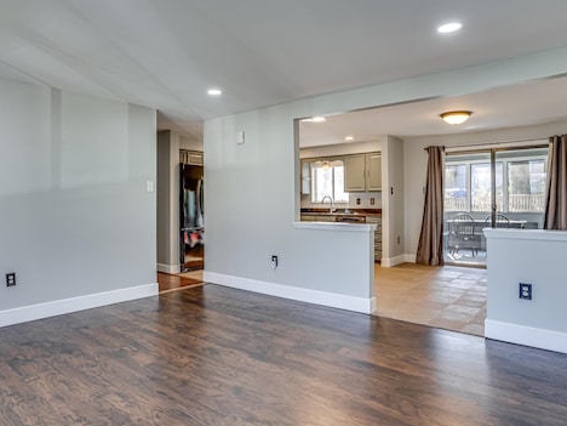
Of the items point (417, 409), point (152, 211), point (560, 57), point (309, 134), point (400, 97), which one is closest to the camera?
point (417, 409)

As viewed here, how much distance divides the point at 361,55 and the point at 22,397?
3274 millimetres

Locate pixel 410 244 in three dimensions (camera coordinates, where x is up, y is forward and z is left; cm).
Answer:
(-58, 752, -233)

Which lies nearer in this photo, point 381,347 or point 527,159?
point 381,347

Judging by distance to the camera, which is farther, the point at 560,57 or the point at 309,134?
the point at 309,134

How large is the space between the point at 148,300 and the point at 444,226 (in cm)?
532

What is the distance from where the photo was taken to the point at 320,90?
4050mm

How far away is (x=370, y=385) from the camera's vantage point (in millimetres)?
2443

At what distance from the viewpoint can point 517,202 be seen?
6.83 metres

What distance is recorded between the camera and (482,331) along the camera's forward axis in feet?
11.5

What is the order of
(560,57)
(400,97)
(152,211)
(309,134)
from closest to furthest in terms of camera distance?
1. (560,57)
2. (400,97)
3. (152,211)
4. (309,134)

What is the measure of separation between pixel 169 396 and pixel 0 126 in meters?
2.90

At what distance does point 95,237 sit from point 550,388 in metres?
4.03

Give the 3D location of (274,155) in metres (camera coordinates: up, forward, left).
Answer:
(0.69, 4.64, 0.12)

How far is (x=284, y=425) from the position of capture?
197 cm

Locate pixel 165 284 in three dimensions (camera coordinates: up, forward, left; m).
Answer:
(-0.97, 5.15, 1.62)

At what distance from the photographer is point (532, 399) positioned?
2.36 meters

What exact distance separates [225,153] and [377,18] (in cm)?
297

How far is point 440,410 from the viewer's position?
7.16ft

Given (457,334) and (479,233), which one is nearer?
(457,334)

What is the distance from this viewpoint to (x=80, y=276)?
394 cm

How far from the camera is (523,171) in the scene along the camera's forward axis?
266 inches

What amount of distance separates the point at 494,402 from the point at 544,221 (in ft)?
16.0
